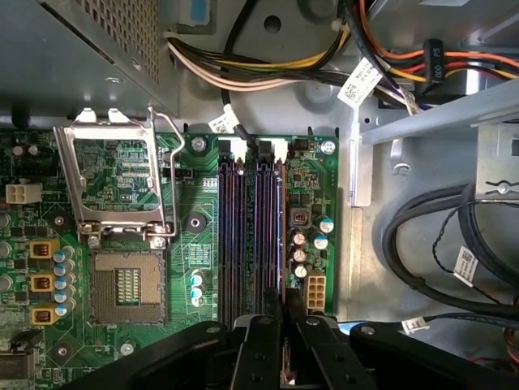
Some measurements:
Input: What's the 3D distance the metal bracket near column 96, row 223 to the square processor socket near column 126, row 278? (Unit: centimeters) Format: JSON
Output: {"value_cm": 3.5}
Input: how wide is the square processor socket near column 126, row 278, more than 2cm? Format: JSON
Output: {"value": true}
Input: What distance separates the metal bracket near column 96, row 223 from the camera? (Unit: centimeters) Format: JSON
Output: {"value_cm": 17.1}
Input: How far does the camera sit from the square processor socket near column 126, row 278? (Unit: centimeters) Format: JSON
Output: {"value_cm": 17.8}
